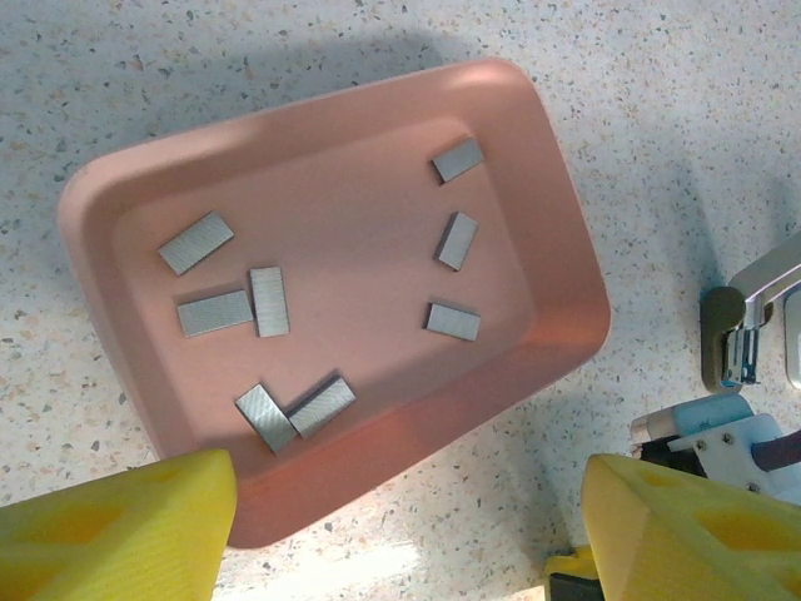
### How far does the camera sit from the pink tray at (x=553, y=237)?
It's about 0.218 meters away.

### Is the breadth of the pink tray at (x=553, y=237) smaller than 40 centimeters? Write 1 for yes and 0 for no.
1

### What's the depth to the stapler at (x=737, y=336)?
I'd say 0.279 meters.

